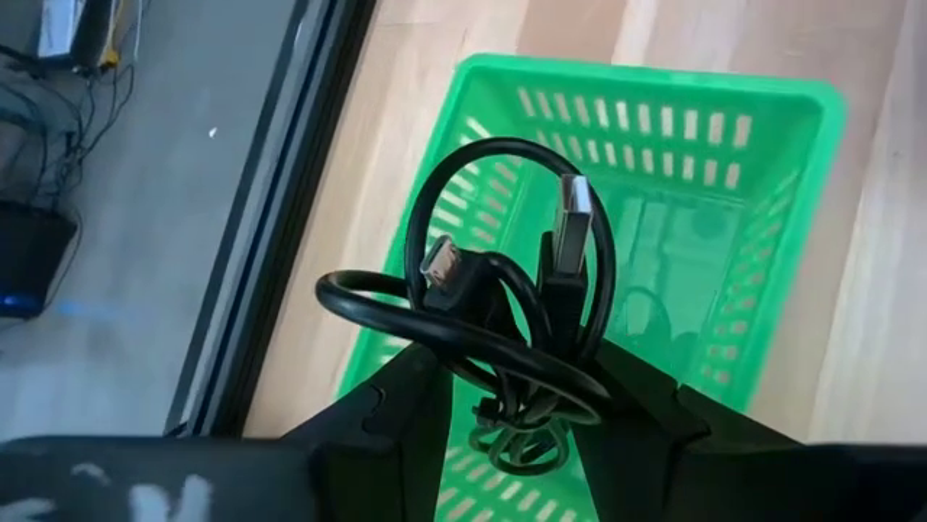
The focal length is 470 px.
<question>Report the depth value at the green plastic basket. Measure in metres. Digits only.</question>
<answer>0.166</answer>
